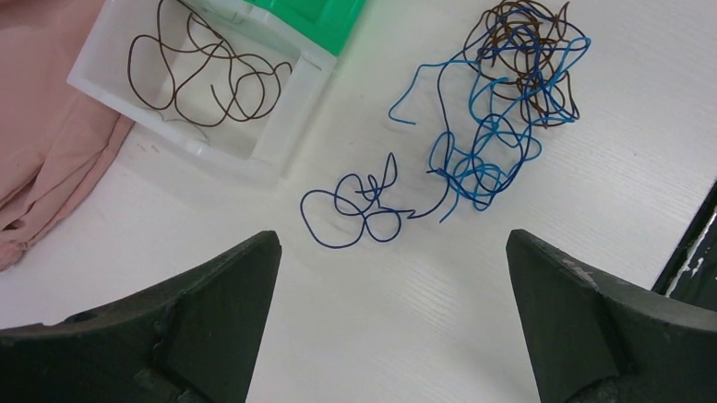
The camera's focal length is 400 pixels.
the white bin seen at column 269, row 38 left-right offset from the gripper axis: 10.2 cm to the left
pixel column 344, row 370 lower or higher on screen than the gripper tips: Lower
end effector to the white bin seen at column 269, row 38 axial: 22.4 cm
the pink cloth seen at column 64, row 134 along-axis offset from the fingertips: 19.6 cm
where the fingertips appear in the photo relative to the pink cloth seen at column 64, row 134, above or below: Below
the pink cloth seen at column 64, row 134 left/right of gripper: Left
